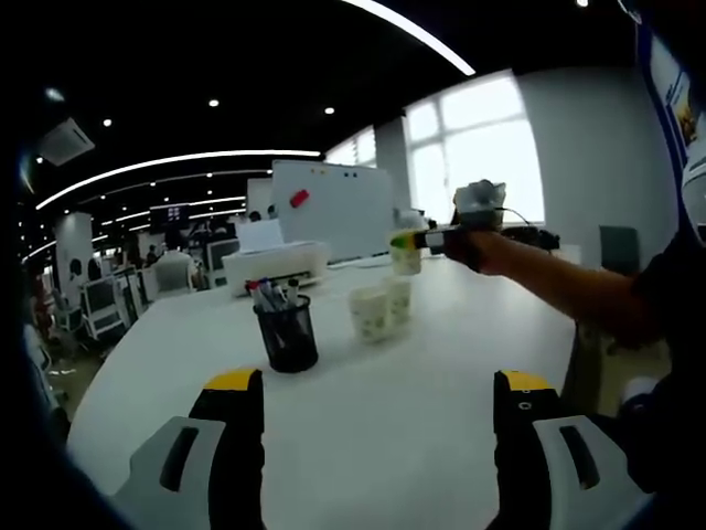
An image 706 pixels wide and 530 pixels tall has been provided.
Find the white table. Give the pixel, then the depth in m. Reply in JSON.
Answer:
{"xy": [386, 409], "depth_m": 0.222}

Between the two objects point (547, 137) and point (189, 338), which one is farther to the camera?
point (547, 137)

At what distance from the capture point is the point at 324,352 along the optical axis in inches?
14.20

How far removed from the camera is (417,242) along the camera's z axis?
377 mm

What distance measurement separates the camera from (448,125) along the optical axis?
2373mm

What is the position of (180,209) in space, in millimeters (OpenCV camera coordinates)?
(-2528, -744, 2188)

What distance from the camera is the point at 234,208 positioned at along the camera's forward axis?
16.226 ft

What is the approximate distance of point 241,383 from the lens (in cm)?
8.5

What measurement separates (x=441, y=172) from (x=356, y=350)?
2.766 m

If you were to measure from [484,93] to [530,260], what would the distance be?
8.856 feet

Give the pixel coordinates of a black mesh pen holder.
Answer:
[287,337]

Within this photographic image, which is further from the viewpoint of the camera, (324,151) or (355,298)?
(324,151)

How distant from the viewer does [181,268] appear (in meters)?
1.682

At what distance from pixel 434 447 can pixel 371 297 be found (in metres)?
0.278

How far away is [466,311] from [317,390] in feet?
1.151

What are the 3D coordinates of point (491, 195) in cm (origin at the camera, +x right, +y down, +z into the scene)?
(19.1, -11.3, 32.9)

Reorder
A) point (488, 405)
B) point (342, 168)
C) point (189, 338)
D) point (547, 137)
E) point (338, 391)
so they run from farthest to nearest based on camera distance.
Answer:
point (547, 137) > point (342, 168) > point (189, 338) > point (338, 391) > point (488, 405)

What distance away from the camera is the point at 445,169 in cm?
258.3

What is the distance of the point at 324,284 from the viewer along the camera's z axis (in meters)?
0.863
